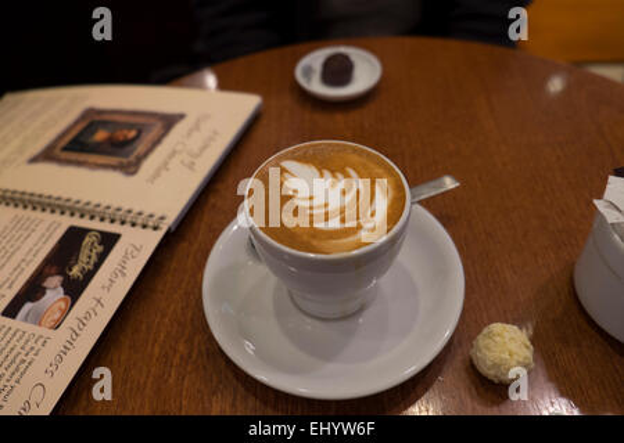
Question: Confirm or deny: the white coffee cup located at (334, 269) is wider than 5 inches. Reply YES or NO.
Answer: NO

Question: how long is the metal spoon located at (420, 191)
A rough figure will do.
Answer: I make the metal spoon located at (420, 191) about 5 inches.

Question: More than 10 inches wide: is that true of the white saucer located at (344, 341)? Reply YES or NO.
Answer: NO

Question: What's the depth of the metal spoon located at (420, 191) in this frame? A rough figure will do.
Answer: 15 inches, roughly.

